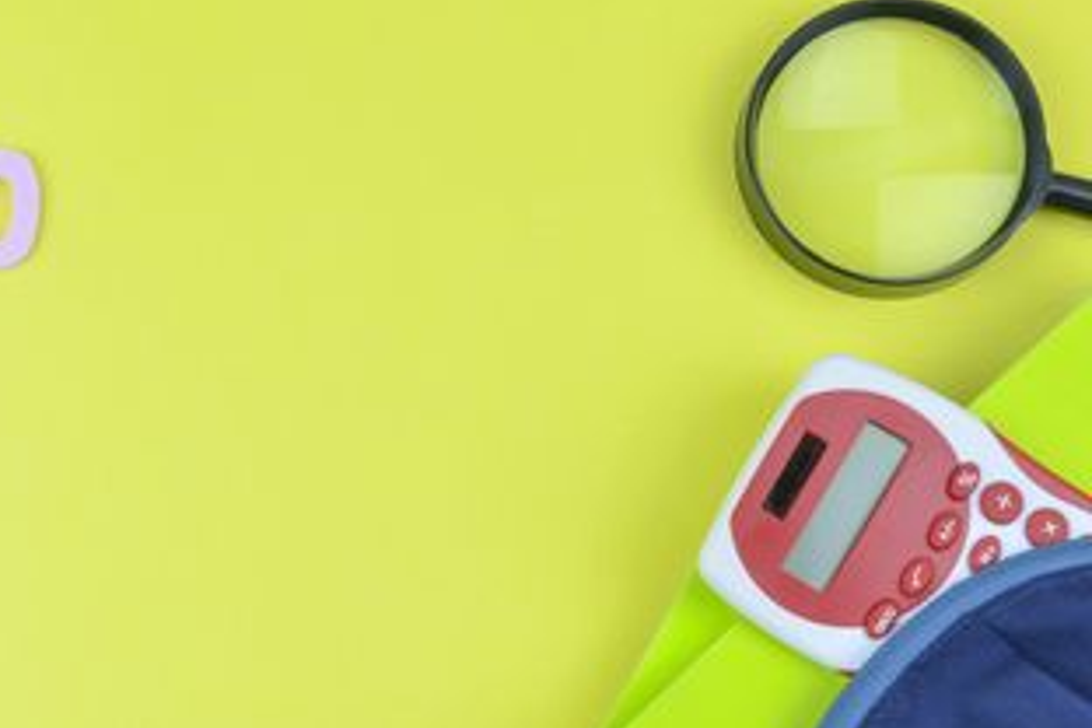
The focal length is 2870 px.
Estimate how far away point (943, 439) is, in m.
0.648
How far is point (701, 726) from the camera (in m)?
0.652
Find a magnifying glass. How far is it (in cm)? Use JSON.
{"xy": [897, 148], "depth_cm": 67.5}
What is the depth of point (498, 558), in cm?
69.0
